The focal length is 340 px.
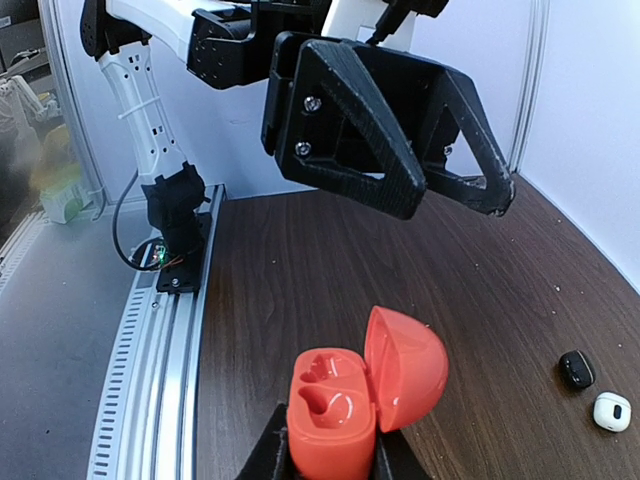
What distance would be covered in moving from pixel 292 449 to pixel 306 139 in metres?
0.120

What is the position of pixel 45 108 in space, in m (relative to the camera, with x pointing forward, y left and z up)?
(0.848, 0.980, 0.454)

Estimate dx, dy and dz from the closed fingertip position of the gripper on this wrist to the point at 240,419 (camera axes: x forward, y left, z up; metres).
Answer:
(0.225, 0.091, -0.138)

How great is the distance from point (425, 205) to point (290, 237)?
26.7 centimetres

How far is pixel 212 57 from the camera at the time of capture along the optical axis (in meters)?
0.231

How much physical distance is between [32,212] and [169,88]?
550 mm

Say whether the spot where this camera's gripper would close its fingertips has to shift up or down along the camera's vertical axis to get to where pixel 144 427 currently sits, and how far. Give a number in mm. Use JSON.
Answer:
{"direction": "down", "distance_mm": 154}

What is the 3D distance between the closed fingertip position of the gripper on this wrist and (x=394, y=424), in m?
0.030

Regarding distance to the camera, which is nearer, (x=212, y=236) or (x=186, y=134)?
(x=212, y=236)

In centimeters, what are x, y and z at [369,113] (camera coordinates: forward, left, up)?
(11.1, -1.5, 4.3)

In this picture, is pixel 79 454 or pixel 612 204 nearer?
pixel 79 454

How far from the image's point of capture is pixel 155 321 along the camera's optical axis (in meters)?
0.418

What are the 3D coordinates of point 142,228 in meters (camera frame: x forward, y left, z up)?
(0.597, 0.355, 0.018)

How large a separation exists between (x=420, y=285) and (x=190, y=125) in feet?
1.711

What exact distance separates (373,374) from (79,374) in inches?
17.63

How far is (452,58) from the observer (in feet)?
1.998

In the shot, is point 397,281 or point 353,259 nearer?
point 397,281

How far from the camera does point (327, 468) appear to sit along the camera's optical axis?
0.207 feet

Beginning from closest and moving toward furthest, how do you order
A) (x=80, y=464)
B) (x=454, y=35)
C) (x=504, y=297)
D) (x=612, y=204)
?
(x=80, y=464), (x=504, y=297), (x=612, y=204), (x=454, y=35)

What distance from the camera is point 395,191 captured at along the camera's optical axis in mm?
109

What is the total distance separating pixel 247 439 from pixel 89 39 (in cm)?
50.8

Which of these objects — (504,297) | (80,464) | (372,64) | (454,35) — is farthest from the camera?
(454,35)

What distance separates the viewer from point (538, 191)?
67.8cm

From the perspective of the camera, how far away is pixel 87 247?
0.555 m

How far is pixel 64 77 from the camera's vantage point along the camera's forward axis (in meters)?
0.478

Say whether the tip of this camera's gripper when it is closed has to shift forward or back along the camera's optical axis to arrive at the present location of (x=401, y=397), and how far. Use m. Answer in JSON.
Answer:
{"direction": "back", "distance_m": 0.022}

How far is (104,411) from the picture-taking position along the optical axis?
12.03 inches
